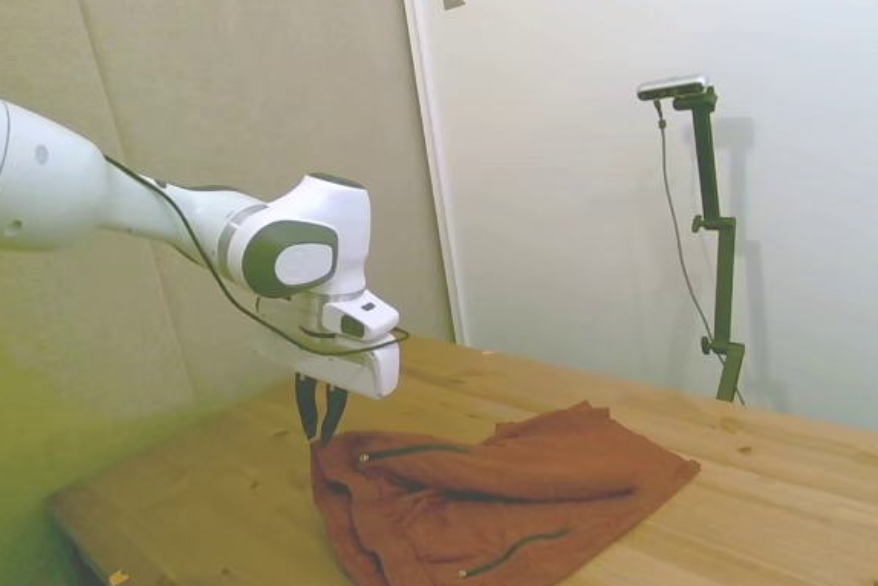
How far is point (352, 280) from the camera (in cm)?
70.3
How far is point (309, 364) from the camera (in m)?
0.749
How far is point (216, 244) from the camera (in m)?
0.625
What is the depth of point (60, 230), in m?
0.453
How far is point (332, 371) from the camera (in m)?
0.736
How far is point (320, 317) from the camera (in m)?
0.697
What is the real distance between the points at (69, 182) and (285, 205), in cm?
21.2
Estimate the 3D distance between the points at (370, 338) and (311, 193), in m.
0.177
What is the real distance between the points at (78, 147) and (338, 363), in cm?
36.9
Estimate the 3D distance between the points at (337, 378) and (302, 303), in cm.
10.6
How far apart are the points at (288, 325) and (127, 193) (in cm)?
24.3
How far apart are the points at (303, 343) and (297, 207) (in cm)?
19.6
